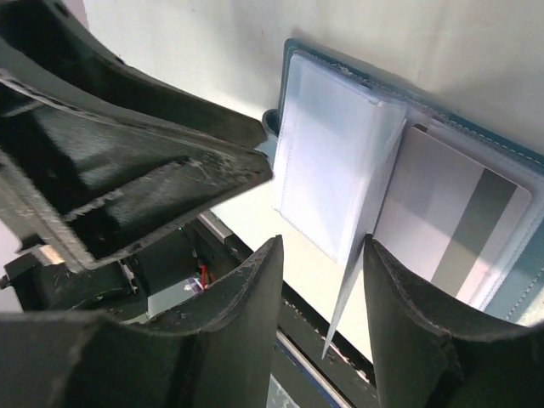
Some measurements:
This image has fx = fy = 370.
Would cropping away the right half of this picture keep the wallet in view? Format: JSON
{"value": "no"}
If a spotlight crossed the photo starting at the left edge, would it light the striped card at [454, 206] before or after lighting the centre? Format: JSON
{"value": "after"}
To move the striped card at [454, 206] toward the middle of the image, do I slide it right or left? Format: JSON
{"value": "left"}
